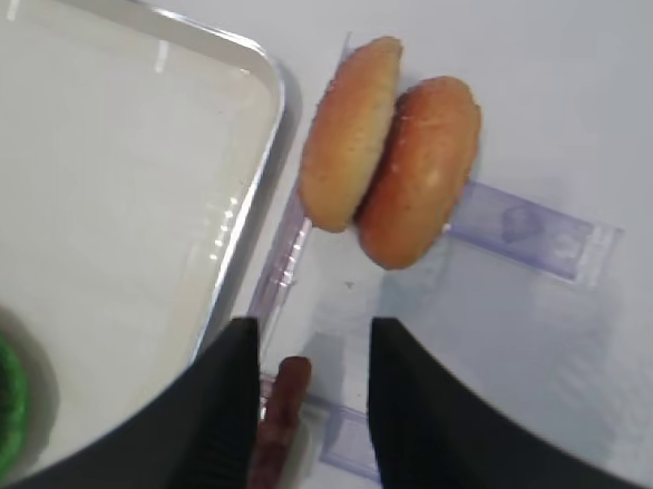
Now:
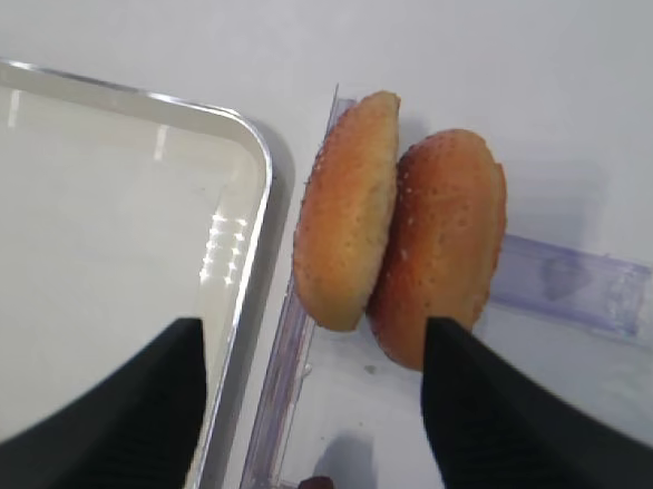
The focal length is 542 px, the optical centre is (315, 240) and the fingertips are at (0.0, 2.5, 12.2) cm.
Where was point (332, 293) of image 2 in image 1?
[332, 190]
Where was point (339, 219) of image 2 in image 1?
[345, 129]
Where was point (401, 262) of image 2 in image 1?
[391, 174]
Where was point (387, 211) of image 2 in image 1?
[384, 126]
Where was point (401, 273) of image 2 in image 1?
[390, 183]
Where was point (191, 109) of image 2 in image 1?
[206, 33]
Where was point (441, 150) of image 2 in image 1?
[433, 90]
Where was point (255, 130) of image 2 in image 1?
[273, 63]
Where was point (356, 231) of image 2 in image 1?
[357, 139]
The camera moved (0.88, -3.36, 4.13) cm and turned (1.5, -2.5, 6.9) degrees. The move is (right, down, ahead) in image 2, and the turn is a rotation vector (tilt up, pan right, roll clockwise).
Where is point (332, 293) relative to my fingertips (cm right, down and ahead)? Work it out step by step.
Match in image 1: (332, 190)
Lens distortion: small
With the camera's turn undone = (332, 190) rotated by (-1.5, 2.5, -6.9) degrees = (350, 201)
Disparity in y = 201 - 293 = -92 px
Pixels from centre = 201 - 240 = -39 px
Depth = (focal length * move down - pixels from centre * move ahead) / disparity = (542 * (-3.36) - (-39) * 4.13) / (-92) = (-1821.12 - (-161.07)) / (-92) = -1660.05 / (-92) = 18.0 cm
Right of the camera = (x - centre x) * depth / focal length = (332 - 315) * 18.0 / 542 = 0.6 cm
Down from the camera = (y - centre y) * depth / focal length = (293 - 240) * 18.0 / 542 = 1.8 cm
Offset = (right, down, depth) - fingertips = (0.6, 1.8, 18.0) - (0.0, 2.5, 12.2) = (0.6, -0.7, 5.8) cm
Would closing now pinch that exact spot? no
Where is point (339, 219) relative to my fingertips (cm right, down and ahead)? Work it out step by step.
Match in image 1: (345, 129)
Lens distortion: small
With the camera's turn undone = (345, 129) rotated by (-1.5, 2.5, -6.9) degrees = (356, 139)
Disparity in y = 139 - 219 = -80 px
Pixels from centre = 139 - 240 = -101 px
Depth = (focal length * move down - pixels from centre * move ahead) / disparity = (542 * (-3.36) - (-101) * 4.13) / (-80) = (-1821.12 - (-417.13)) / (-80) = -1403.99 / (-80) = 17.5 cm
Right of the camera = (x - centre x) * depth / focal length = (339 - 315) * 17.5 / 542 = 0.8 cm
Down from the camera = (y - centre y) * depth / focal length = (219 - 240) * 17.5 / 542 = -0.7 cm
Offset = (right, down, depth) - fingertips = (0.8, -0.7, 17.5) - (0.0, 2.5, 12.2) = (0.8, -3.2, 5.3) cm
Would closing now pinch that exact spot? no
